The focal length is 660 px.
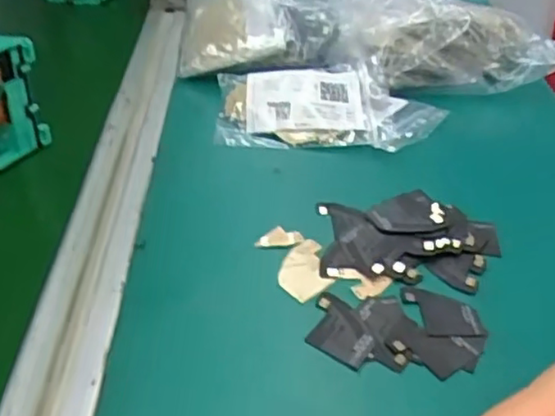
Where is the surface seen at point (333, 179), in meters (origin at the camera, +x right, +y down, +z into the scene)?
(0.035, -0.018, 0.403)

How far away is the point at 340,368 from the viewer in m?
0.296

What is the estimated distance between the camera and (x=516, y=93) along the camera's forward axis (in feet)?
1.619

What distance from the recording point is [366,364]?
0.296m

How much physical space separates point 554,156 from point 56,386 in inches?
13.02

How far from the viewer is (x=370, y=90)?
1.506 ft

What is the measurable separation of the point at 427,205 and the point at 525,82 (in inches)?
7.23

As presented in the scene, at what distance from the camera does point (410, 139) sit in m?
0.433

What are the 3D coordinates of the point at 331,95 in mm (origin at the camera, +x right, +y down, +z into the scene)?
(39, -79, 456)

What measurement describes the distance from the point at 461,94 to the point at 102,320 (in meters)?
0.325

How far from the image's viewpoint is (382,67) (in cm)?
47.6

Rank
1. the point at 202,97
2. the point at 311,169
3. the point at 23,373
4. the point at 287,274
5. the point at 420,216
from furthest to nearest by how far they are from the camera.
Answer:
1. the point at 202,97
2. the point at 311,169
3. the point at 420,216
4. the point at 287,274
5. the point at 23,373

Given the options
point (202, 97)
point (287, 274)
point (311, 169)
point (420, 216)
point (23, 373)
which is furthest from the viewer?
point (202, 97)

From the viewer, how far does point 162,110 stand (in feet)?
1.514

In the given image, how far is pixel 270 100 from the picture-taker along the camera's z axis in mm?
451

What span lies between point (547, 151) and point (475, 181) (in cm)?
6.2

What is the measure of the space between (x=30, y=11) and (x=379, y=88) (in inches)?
13.95

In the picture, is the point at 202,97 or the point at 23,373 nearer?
the point at 23,373

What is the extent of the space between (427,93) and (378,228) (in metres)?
0.171

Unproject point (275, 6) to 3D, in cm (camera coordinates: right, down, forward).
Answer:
(-0.1, -15.6, 50.6)

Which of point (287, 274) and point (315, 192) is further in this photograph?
point (315, 192)

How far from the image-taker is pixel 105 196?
1.268 feet

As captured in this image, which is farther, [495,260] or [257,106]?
[257,106]
